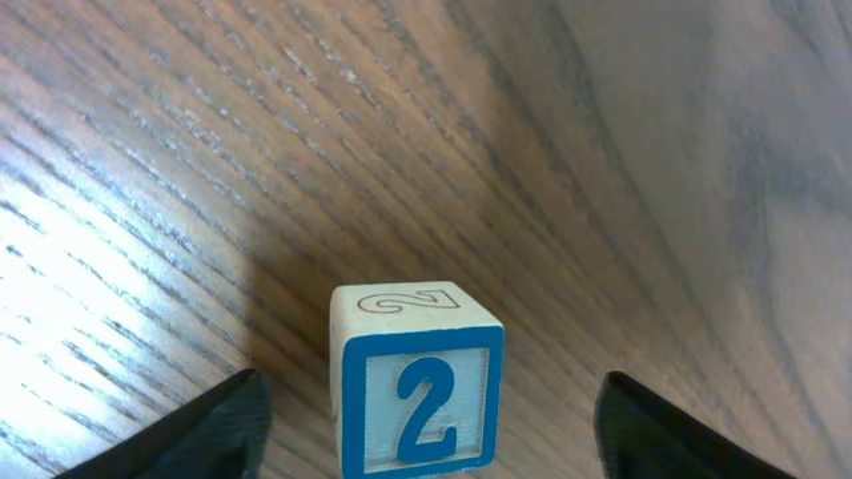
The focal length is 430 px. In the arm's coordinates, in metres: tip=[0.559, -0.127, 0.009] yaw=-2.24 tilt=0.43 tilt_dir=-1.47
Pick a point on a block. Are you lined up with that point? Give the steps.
Block: pixel (416, 334)
Going straight down, the gripper lands at: (425, 393)
Error right in the image ≈ -0.008 m
Error up in the image ≈ 0.021 m
Image right, in the arm's axes = (cos(yaw), sin(yaw)) = (cos(-2.24), sin(-2.24)) = (-0.620, -0.784)
Image up, in the arm's axes = (-sin(yaw), cos(yaw)) = (0.784, -0.620)
Move = error right · image right + error up · image up = -0.008 · (-0.620, -0.784) + 0.021 · (0.784, -0.620) = (0.021, -0.007) m
Target = tip + move = (0.559, -0.127) + (0.021, -0.007) = (0.580, -0.134) m
Length of the move = √(0.021² + (-0.007)²) = 0.022 m
Lined up (within 0.02 m)? 0.022 ≥ 0.02, so no
